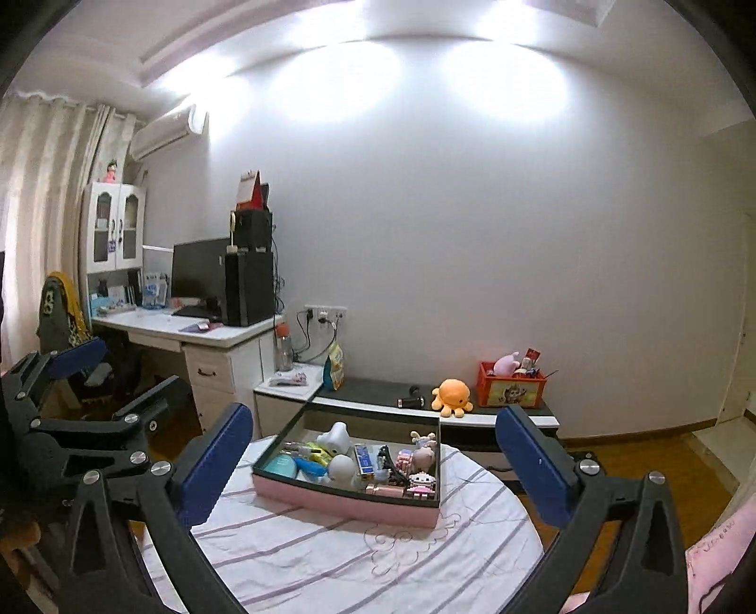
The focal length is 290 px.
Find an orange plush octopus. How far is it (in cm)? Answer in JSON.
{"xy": [452, 395], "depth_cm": 120.7}
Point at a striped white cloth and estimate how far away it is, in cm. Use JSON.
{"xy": [284, 559], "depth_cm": 26.3}
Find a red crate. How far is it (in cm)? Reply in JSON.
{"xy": [497, 391], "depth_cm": 123.9}
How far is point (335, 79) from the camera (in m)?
1.27
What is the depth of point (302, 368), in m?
1.58
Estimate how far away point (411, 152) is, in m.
1.30
